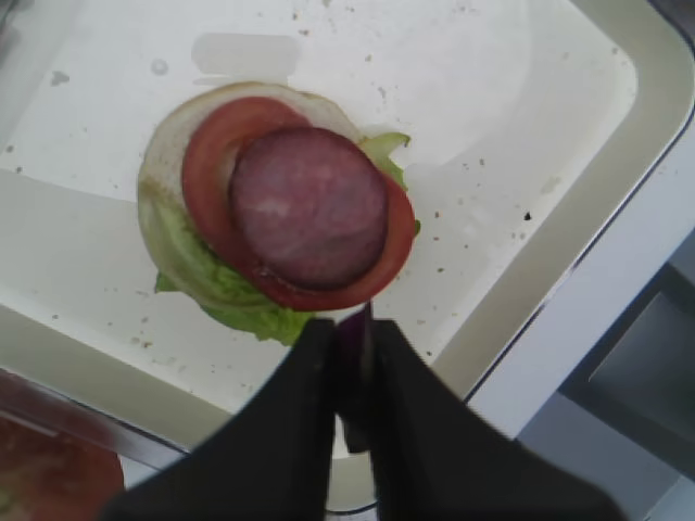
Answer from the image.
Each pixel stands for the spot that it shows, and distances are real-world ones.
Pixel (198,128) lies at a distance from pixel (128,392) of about 11.7 centimetres.
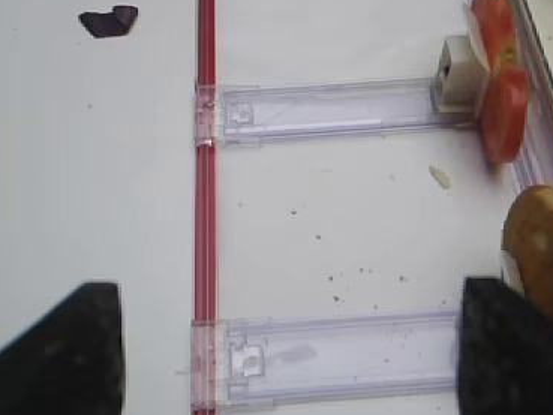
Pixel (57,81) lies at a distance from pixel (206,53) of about 8.7 centimetres.
